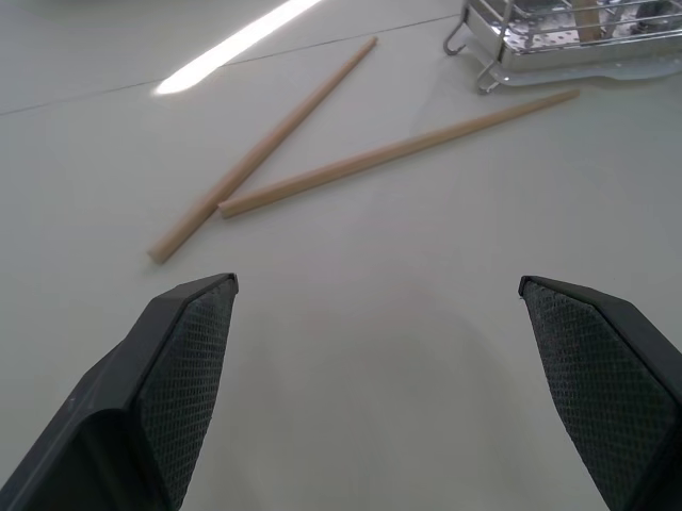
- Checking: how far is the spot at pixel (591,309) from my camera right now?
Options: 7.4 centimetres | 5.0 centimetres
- 7.4 centimetres
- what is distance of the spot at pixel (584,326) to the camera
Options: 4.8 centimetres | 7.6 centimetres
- 7.6 centimetres
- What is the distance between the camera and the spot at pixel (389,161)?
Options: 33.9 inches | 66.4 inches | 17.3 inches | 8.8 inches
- 8.8 inches
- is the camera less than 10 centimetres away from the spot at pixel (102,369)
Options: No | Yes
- Yes
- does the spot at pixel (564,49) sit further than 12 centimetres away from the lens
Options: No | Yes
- Yes
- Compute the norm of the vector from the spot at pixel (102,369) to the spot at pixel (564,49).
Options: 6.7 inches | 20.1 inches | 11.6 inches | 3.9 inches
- 11.6 inches
